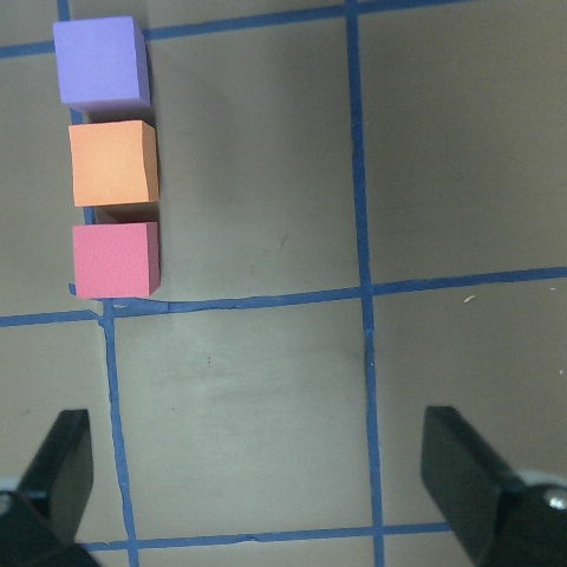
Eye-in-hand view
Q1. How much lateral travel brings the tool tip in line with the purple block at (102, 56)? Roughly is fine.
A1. 11 cm left.

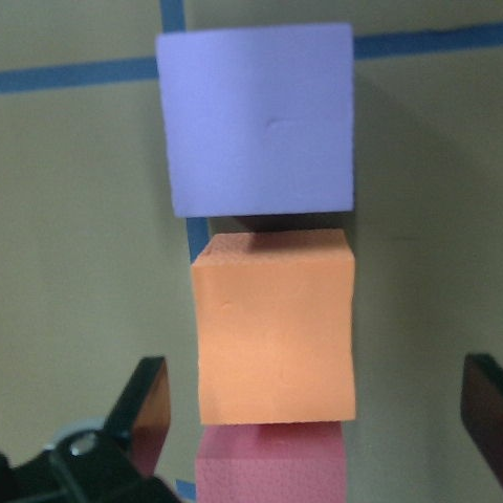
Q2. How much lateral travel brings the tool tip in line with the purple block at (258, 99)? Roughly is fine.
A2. 2 cm left.

